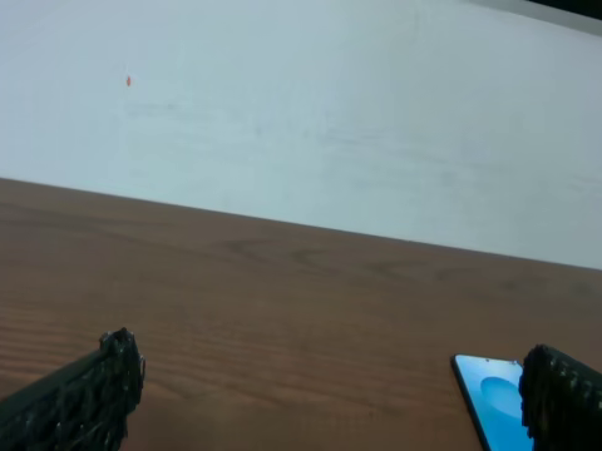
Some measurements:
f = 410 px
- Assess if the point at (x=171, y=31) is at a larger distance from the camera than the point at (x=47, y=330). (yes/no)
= Yes
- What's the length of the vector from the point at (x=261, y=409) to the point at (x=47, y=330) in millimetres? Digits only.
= 195
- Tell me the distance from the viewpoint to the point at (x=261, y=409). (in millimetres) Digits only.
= 318
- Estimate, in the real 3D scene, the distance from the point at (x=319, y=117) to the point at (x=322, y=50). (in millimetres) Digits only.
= 87
